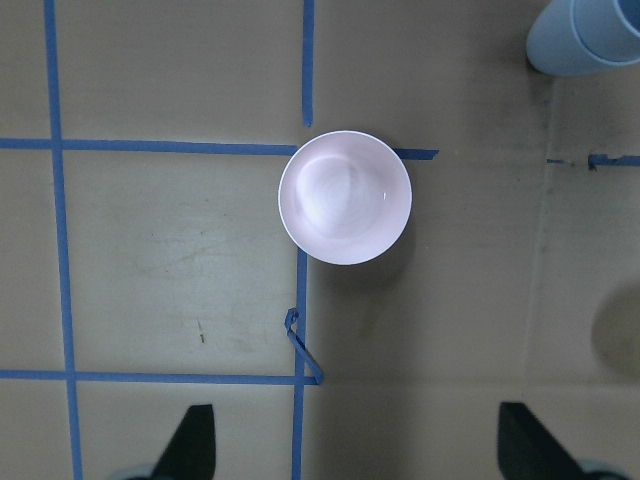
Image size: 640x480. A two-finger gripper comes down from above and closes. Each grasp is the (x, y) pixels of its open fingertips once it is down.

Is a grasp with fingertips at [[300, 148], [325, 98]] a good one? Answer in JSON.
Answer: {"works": false, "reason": "finger_hits_object"}

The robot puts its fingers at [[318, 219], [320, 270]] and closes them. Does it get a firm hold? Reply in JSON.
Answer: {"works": true}

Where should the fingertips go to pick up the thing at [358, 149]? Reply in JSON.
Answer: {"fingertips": [[361, 185], [407, 157]]}

